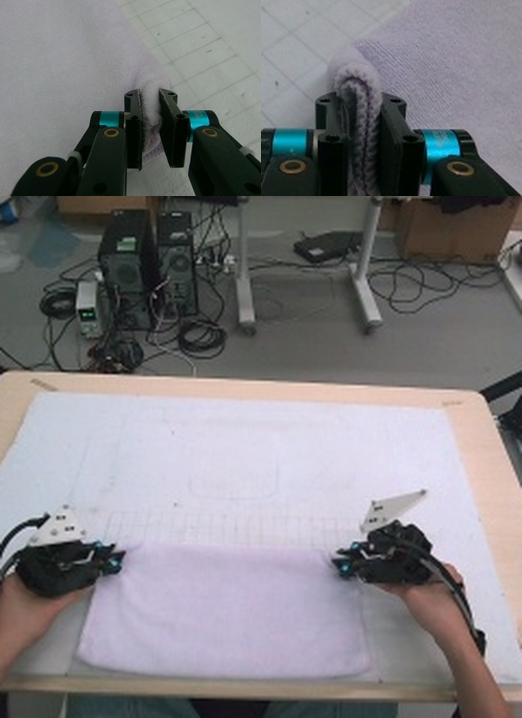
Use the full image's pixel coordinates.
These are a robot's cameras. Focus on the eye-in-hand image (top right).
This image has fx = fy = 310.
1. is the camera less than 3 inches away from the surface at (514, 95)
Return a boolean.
false
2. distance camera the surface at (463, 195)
2.6 inches
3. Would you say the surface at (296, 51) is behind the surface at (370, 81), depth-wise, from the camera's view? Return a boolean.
true
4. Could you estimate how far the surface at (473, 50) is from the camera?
6.6 inches
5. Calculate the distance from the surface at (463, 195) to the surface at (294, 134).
1.7 inches
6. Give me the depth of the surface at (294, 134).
3.2 inches
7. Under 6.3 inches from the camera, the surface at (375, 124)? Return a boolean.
true
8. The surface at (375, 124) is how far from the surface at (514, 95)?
3.2 inches
